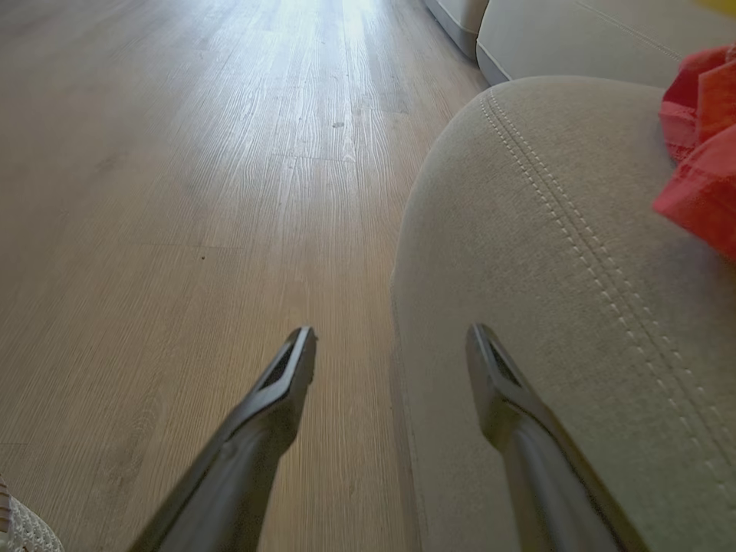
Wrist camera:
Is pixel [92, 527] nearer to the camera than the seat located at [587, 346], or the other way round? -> seat located at [587, 346]
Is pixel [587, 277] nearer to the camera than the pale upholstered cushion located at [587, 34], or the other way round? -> pixel [587, 277]
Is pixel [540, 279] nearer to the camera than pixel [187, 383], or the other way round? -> pixel [540, 279]
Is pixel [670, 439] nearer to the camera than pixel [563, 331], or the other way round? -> pixel [670, 439]
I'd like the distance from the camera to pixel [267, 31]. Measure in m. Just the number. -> 1.414
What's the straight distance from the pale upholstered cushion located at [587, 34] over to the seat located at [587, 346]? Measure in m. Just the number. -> 0.846
